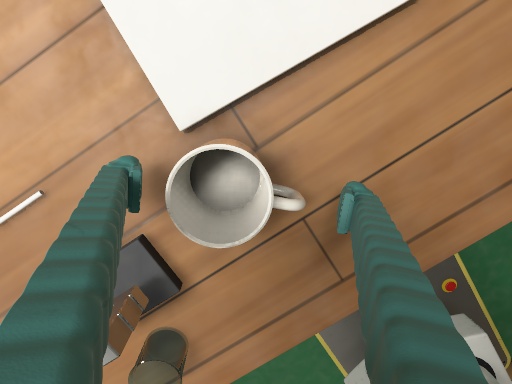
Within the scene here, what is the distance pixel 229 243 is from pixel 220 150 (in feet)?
0.38

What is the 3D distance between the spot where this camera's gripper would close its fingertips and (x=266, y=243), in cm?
9.5

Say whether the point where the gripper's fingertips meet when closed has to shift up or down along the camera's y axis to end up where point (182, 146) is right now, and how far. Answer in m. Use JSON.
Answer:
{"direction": "up", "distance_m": 0.050}

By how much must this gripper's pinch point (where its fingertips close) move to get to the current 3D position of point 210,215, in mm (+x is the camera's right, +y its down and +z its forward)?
(-35, 25, 23)

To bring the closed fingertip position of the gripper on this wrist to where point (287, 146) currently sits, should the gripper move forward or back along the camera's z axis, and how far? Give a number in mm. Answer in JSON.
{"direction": "forward", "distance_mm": 39}

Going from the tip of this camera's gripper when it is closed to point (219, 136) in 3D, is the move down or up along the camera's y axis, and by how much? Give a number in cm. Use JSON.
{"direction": "up", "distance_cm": 6.1}

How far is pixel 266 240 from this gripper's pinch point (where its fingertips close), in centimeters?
9.2

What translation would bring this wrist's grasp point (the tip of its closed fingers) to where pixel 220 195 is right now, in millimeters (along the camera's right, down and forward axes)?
(-27, 4, 43)

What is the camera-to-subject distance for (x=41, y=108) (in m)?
0.32

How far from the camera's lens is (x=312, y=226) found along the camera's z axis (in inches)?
14.44

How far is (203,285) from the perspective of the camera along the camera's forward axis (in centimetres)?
37.8

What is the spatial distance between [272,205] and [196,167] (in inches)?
4.65

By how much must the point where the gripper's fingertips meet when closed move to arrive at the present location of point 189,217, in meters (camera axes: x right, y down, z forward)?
(-0.049, 0.024, -0.017)

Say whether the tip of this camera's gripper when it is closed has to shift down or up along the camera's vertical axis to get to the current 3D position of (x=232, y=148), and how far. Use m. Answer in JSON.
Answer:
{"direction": "up", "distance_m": 0.035}

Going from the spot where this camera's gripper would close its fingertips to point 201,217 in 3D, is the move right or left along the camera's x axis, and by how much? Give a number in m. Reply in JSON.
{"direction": "left", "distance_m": 0.042}

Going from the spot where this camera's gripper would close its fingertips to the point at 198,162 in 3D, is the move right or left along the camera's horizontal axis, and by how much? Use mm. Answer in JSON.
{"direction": "left", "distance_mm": 50}

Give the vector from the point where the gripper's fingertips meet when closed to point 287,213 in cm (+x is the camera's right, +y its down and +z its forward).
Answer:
(5.1, 2.6, 5.8)

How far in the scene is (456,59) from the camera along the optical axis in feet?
1.08

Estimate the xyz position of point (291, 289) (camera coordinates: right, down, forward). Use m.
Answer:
(0.045, 0.124, 0.386)

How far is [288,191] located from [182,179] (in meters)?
0.11
